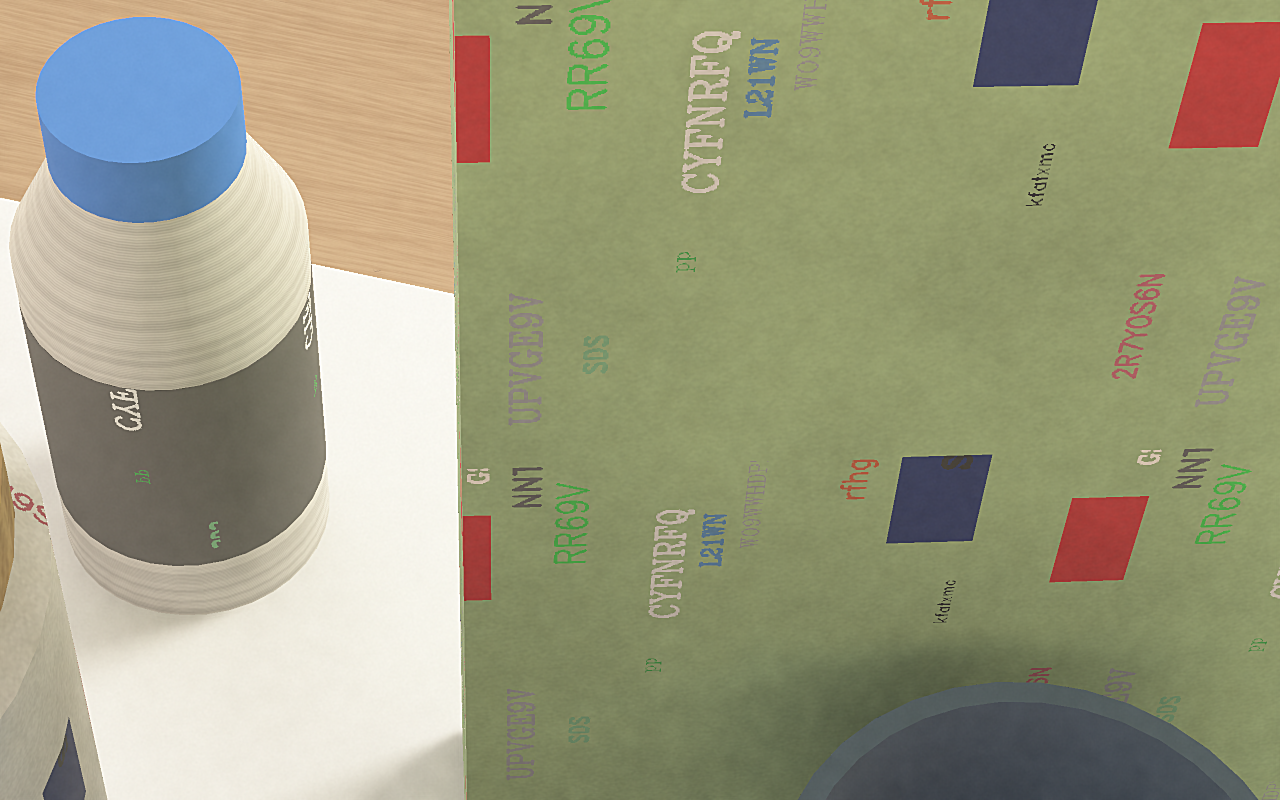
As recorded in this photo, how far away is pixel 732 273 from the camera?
306 millimetres

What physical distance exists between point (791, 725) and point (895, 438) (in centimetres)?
6.5

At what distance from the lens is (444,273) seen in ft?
5.210

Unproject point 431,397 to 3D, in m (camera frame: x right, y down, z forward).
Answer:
(-0.038, 0.000, 0.514)

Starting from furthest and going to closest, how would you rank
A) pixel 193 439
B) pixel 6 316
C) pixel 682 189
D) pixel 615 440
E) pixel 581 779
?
1. pixel 6 316
2. pixel 193 439
3. pixel 581 779
4. pixel 615 440
5. pixel 682 189

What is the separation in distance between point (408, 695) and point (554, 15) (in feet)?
0.727

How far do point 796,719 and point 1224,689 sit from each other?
58 millimetres

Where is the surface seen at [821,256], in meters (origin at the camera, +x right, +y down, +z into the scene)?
(0.020, -0.016, 0.304)

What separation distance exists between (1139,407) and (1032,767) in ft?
0.203

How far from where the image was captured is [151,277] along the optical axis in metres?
0.420

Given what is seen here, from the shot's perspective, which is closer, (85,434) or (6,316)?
(85,434)

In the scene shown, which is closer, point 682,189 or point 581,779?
point 682,189

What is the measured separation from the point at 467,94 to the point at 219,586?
21.3 centimetres

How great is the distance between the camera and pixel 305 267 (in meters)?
0.441

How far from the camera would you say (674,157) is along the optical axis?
0.953 feet

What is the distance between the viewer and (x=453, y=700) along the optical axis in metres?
0.474

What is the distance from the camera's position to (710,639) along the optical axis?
14.30 inches

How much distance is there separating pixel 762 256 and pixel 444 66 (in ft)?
4.604

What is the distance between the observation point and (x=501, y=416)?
32.3cm

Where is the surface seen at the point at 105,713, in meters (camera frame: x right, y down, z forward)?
(-0.090, 0.052, 0.470)

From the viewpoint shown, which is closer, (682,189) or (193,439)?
(682,189)

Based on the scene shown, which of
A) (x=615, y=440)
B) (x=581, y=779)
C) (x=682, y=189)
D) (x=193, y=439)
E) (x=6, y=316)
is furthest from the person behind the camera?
(x=6, y=316)

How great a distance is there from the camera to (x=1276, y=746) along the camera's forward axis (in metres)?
0.394
